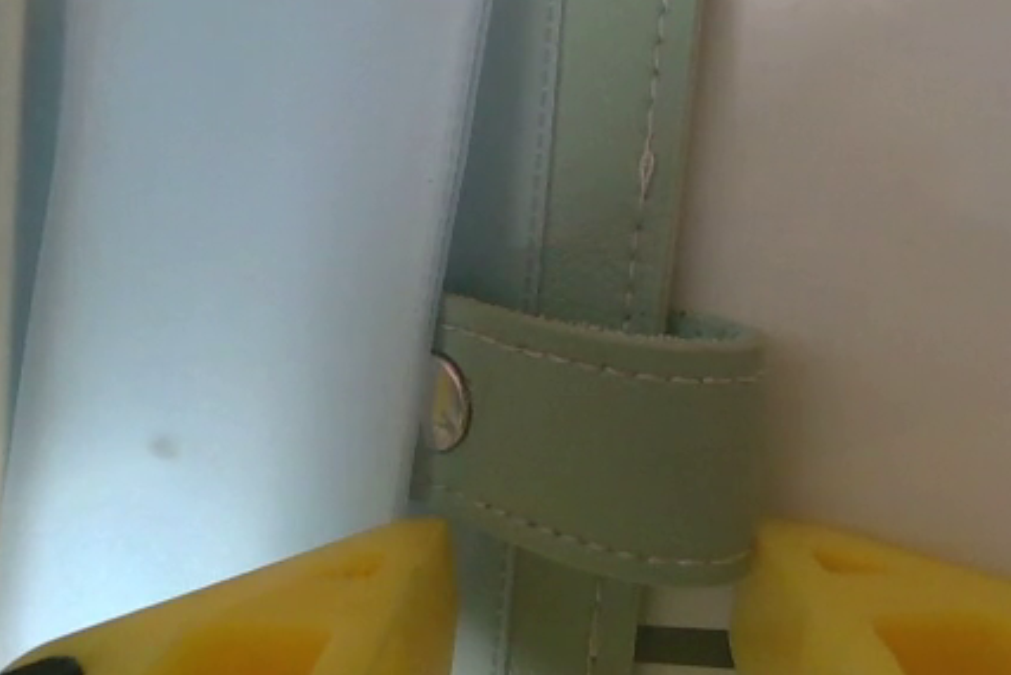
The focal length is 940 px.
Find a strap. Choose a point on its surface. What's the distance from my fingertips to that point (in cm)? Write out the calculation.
Where the fingertips would meet: pixel (600, 566), depth ≈ 9.3 cm
Strap: pixel (604, 458), depth ≈ 8.3 cm
Forward = object depth − fingertip depth = 8.3 − 9.3 = -1.0 cm
Right of the fingertips ≈ 0.0 cm
Down from the fingertips ≈ -1.3 cm
Straight-line distance = √(forward² + right² + down²) = √((-1.0)² + 0.0² + (-1.3)²) = 1.6 cm
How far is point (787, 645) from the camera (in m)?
0.08
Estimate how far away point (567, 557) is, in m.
0.09
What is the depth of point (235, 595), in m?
0.07
